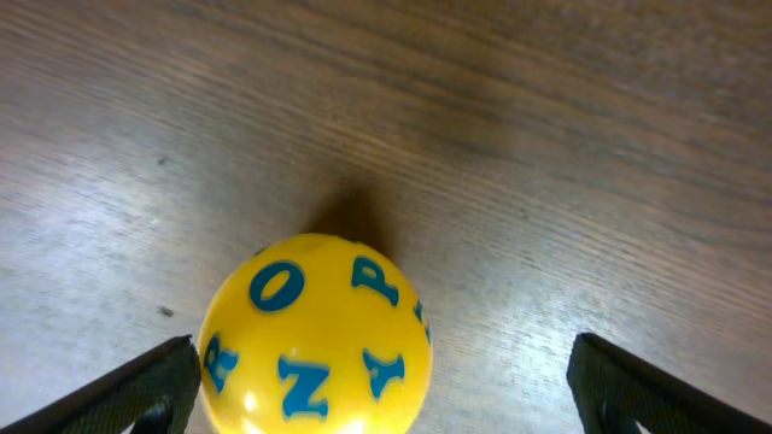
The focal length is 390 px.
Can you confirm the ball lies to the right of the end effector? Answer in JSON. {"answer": false}
